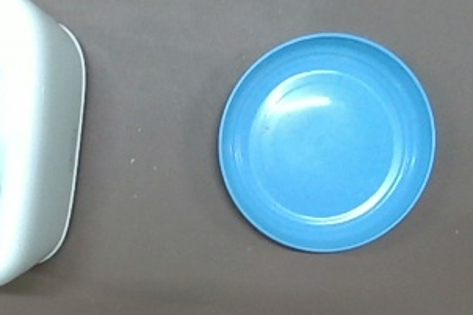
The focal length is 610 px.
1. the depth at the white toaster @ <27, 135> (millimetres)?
It's 423 mm away.
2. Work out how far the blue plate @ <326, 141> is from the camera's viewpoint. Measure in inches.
Around 22.3 in.
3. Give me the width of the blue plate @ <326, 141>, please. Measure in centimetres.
Roughly 19.7 cm.
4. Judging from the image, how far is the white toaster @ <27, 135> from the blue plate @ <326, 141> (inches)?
It comes to 11.2 in.
